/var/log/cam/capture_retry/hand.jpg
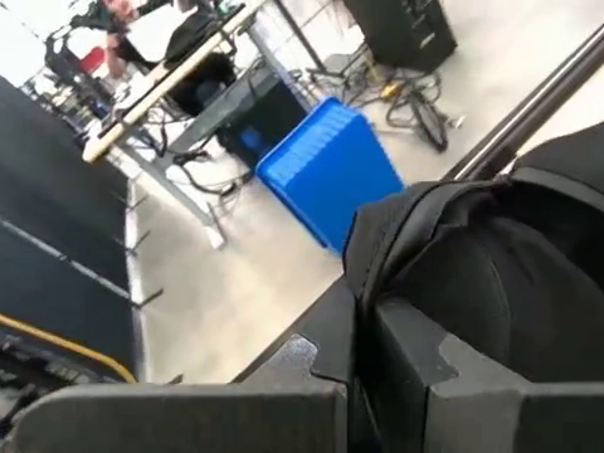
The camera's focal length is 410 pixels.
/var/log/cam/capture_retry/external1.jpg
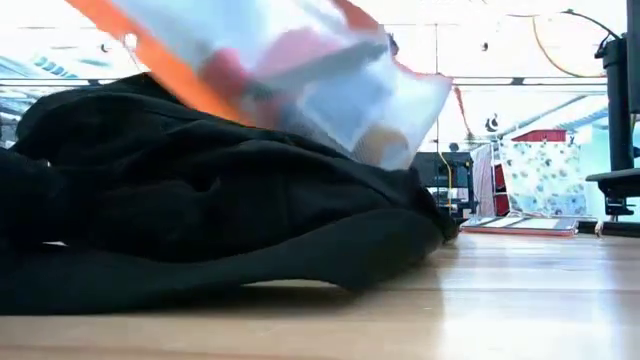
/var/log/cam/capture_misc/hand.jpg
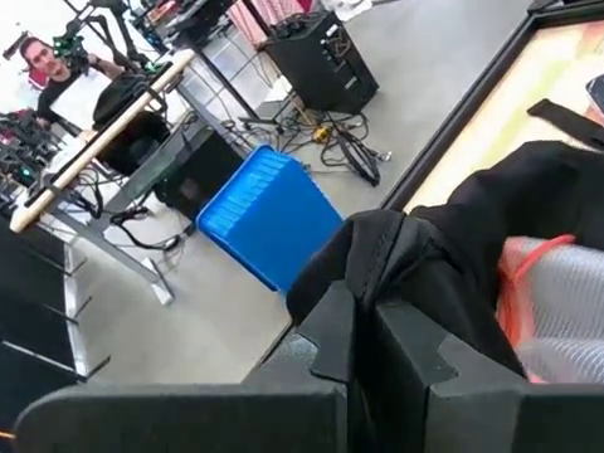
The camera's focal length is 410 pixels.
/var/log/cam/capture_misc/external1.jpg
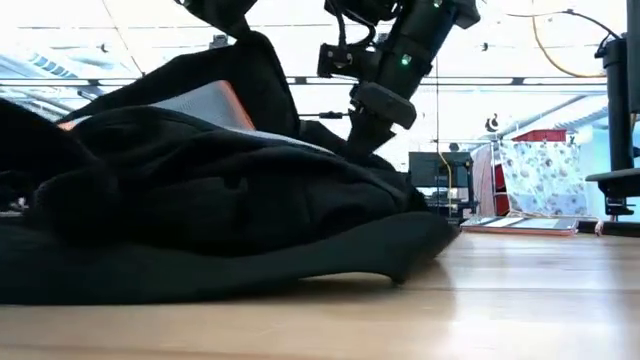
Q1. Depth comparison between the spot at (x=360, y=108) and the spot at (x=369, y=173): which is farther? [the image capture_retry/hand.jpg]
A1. spot at (x=360, y=108)

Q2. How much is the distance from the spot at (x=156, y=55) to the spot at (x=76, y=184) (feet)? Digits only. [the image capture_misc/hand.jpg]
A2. 3.2

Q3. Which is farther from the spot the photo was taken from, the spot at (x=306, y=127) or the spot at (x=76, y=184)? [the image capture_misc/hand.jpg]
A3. spot at (x=306, y=127)

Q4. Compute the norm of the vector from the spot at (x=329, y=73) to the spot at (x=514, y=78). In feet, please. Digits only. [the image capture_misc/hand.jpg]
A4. 6.4

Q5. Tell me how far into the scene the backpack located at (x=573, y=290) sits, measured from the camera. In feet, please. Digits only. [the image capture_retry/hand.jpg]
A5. 0.4

